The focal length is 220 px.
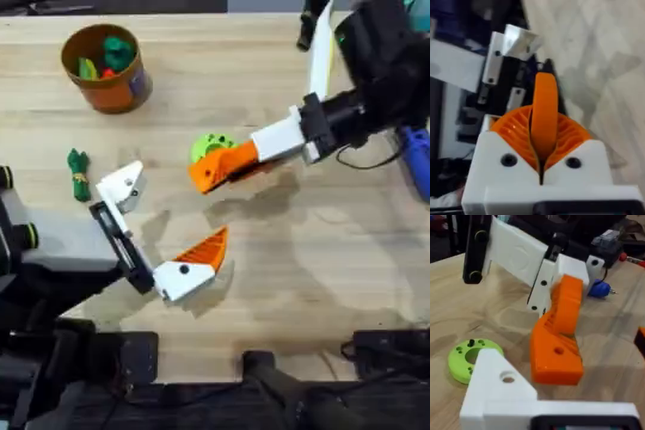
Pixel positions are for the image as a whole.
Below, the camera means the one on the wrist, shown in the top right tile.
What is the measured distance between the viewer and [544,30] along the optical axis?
63.6cm

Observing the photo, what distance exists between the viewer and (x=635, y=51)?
320 mm

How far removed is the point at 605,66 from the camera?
378mm

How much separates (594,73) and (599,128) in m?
0.104

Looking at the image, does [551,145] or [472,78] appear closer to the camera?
[551,145]

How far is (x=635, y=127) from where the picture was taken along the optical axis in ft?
1.010

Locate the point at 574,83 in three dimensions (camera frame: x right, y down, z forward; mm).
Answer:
(79, -51, 462)

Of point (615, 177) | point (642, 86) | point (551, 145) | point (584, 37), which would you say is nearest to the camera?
point (551, 145)

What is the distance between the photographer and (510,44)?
28.8 centimetres

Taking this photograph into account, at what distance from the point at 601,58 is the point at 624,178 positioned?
204 millimetres

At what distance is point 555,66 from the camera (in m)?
0.554

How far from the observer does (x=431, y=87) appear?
1.379 m

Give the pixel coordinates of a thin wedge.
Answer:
(544, 113)

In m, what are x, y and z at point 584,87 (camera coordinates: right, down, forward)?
(0.092, -0.040, 0.431)

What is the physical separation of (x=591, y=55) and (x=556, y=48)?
0.161m

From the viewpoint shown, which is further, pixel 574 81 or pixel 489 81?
pixel 574 81

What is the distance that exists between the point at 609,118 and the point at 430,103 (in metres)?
1.242

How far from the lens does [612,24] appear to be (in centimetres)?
37.0
